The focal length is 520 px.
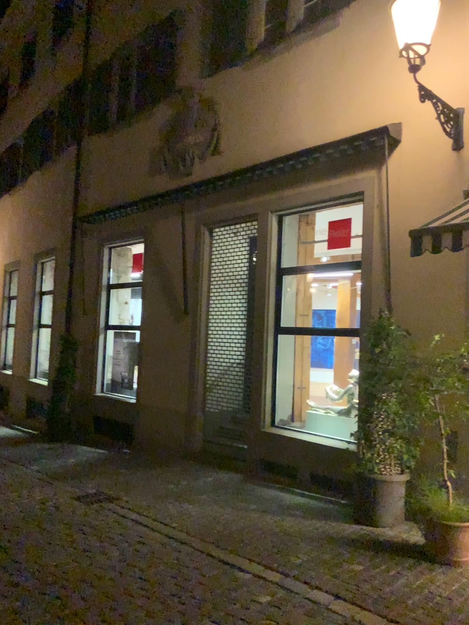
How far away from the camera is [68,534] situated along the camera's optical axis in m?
4.62

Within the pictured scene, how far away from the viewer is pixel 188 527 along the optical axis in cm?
493

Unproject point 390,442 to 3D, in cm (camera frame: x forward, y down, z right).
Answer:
(462, 121, 140)

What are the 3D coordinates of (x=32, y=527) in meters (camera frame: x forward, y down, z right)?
(4.72, 2.02, -1.83)

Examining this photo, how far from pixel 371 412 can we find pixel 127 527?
254 cm

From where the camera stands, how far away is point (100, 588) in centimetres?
374

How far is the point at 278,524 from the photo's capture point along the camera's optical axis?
4.97 meters

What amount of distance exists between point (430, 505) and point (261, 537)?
1505 millimetres

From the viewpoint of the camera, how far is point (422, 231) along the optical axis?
14.0 ft

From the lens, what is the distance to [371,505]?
4746 millimetres

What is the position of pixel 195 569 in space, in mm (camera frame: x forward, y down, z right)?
(4125, 2092, -303)

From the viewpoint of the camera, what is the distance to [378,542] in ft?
14.7

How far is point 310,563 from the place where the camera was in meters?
4.20

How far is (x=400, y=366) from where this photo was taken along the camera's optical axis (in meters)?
4.42
